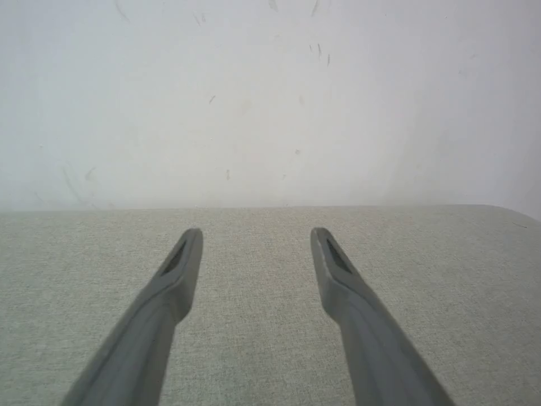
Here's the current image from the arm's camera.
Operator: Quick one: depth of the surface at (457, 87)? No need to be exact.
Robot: 503 mm.
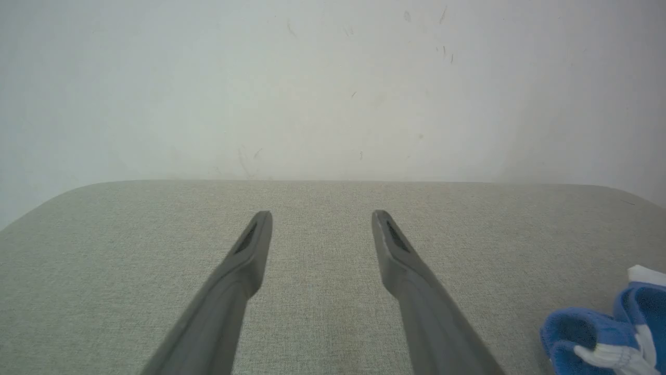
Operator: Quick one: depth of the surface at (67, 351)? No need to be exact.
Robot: 178 mm.
